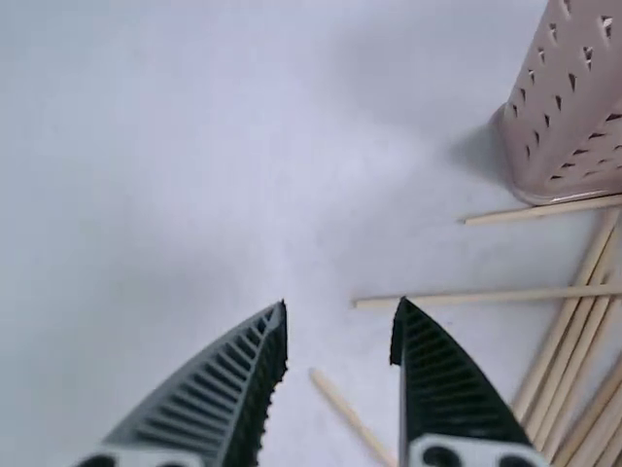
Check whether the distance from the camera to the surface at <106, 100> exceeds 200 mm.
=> yes
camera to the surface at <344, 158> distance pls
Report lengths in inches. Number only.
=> 11
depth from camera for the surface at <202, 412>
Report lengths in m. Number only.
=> 0.09
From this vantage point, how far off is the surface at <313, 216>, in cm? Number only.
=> 26
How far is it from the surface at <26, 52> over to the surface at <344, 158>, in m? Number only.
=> 0.26
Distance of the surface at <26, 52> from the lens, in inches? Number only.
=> 13
